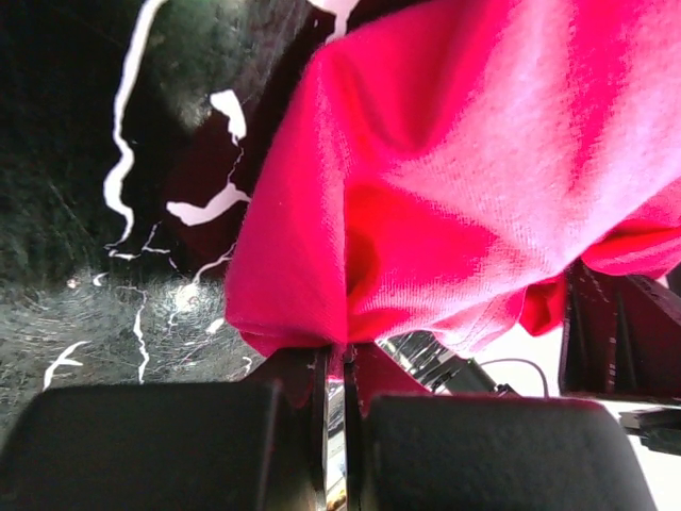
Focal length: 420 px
Point x=629, y=346 sits seven inches from the camera.
In the real scene, point x=203, y=377 and point x=629, y=346 are separated by seven inches, point to point.
Point x=203, y=377 has a depth from the camera of six inches.
The distance from the camera to point x=484, y=289 is four inches.
